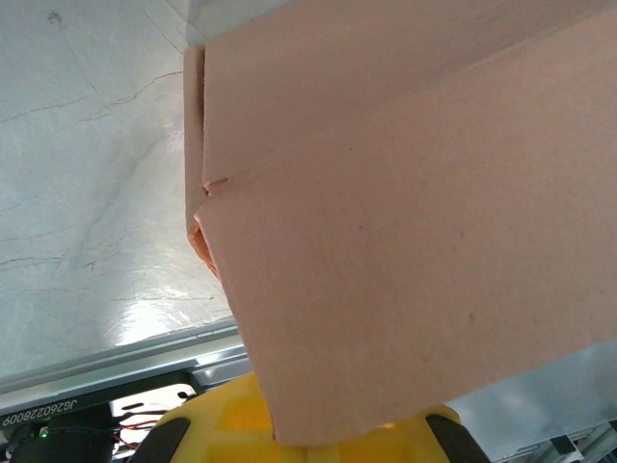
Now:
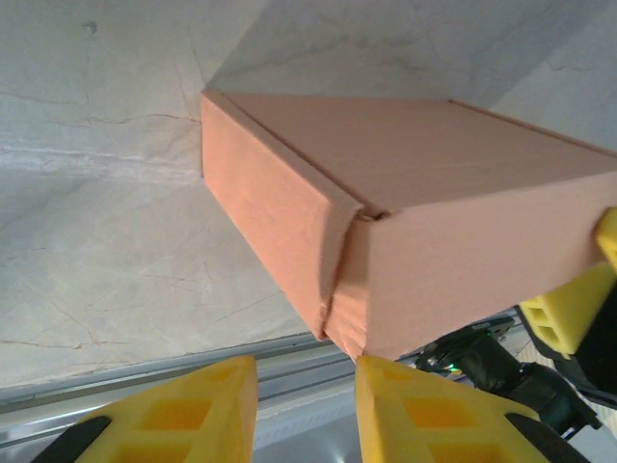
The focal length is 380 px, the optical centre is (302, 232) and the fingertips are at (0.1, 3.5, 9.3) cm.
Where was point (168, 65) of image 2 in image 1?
[141, 20]
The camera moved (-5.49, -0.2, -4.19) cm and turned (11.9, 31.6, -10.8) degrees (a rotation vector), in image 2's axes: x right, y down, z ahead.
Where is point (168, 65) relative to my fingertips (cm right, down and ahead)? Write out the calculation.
Same point in image 1: (141, 20)
Lens distortion: small
Without the rotation = (141, 20) rotated by (-11.9, -31.6, 10.8) degrees = (-111, -14)
Parallax in x = -111 - 168 = -279 px
Pixels from centre = -111 - 302 = -413 px
Depth = (focal length * move right - pixels from centre * move ahead) / parallax = (380 * (-5.49) - (-413) * (-4.19)) / (-279) = (-2086.2 - 1730.47) / (-279) = -3816.67 / (-279) = 13.7 cm
Right of the camera = (x - centre x) * depth / focal length = (168 - 302) * 13.7 / 380 = -4.8 cm
Down from the camera = (y - centre y) * depth / focal length = (65 - 232) * 13.7 / 380 = -6.0 cm
Offset = (right, down, depth) - fingertips = (-4.8, -6.0, 13.7) - (0.1, 3.5, 9.3) = (-4.9, -9.5, 4.4) cm
If I closed now, would that point be between the fingertips? no
